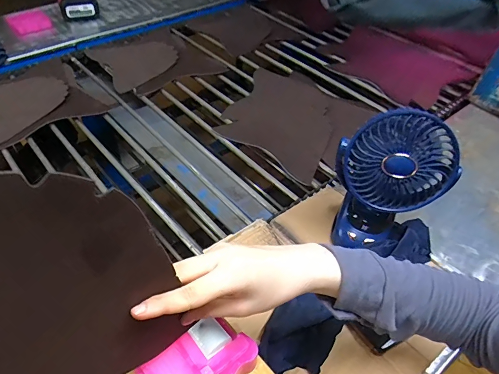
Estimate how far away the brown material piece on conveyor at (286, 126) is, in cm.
86.9
